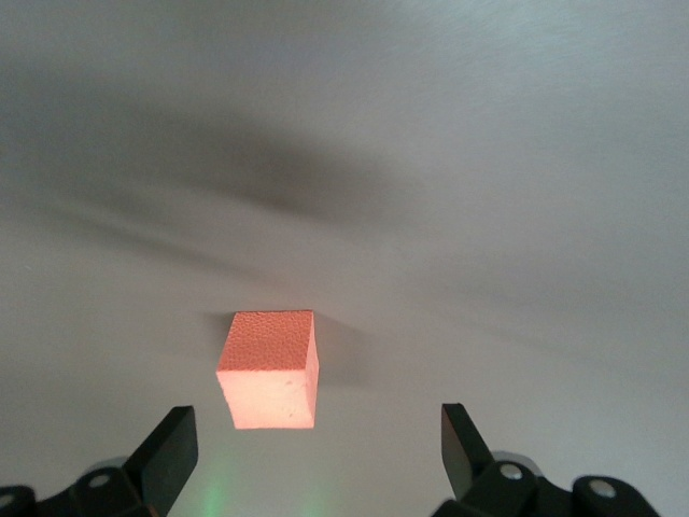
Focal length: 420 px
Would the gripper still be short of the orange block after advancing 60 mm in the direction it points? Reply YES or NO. YES
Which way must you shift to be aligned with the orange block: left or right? left
